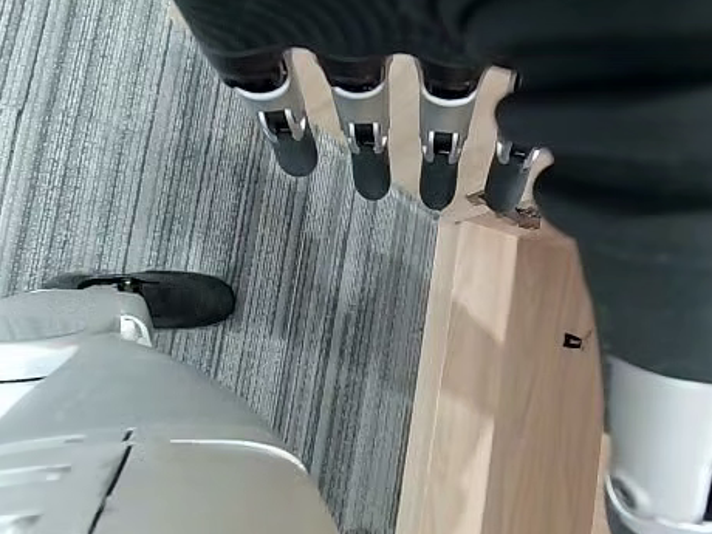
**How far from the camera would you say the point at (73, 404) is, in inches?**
That's 6.7 in.

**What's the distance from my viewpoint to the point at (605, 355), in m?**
It's 0.072 m away.

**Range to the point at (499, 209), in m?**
0.174 m.

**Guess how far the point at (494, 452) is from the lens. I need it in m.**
The depth is 0.659 m.

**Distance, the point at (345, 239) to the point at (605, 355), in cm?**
Estimated: 60.4 cm.

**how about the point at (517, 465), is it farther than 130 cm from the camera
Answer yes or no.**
no

